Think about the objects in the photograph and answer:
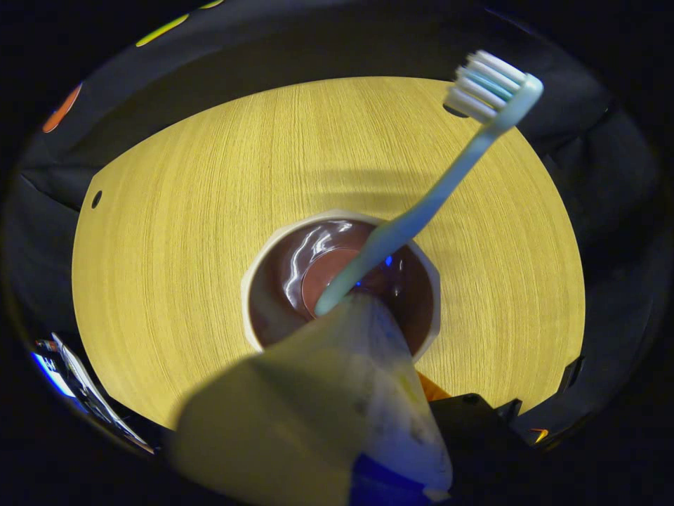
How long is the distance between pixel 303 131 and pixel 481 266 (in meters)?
0.360

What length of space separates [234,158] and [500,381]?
61.0cm

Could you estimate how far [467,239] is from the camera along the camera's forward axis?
0.265 m

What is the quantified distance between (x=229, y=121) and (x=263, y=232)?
308 mm

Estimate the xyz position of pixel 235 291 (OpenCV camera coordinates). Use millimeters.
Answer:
(-145, 61, 292)

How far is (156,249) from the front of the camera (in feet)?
1.053

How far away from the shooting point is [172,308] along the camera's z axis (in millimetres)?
297

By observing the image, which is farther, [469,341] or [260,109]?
[260,109]

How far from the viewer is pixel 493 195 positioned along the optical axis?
0.912 feet

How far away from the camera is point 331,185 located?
29.9cm

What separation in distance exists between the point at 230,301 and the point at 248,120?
1.238ft

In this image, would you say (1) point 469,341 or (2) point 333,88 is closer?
(1) point 469,341

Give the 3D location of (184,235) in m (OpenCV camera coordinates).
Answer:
(-0.263, -0.035, 0.320)

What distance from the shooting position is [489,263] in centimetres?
25.7

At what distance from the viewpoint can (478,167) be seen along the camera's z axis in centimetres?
28.9

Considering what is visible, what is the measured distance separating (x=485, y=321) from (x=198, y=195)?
507 millimetres

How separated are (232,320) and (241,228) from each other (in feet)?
0.502

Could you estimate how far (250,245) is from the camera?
0.299 metres

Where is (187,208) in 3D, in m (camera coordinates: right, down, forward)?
(-0.266, -0.091, 0.329)

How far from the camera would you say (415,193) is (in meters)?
0.287
